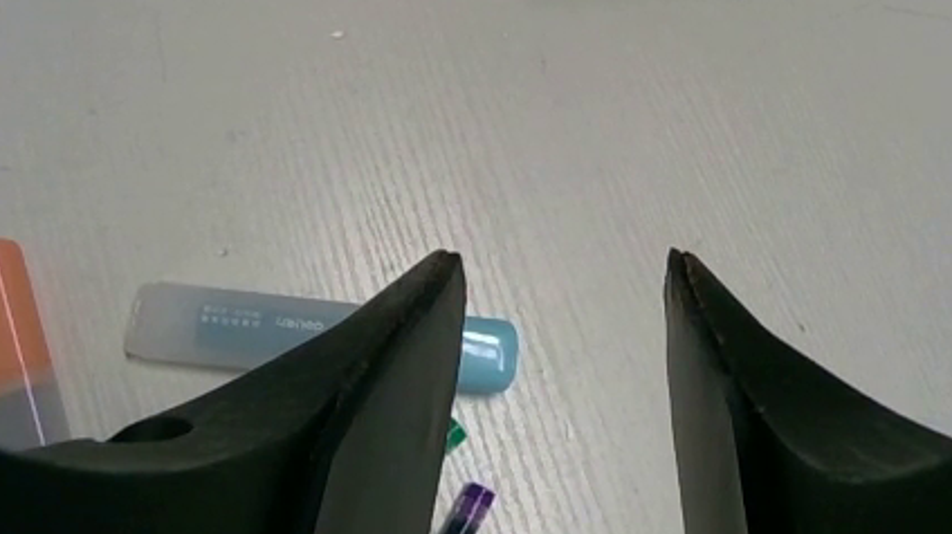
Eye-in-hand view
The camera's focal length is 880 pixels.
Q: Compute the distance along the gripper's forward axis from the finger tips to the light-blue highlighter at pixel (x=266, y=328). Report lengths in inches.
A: 2.1 in
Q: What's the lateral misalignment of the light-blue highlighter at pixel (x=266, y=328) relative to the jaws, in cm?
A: 9.7 cm left
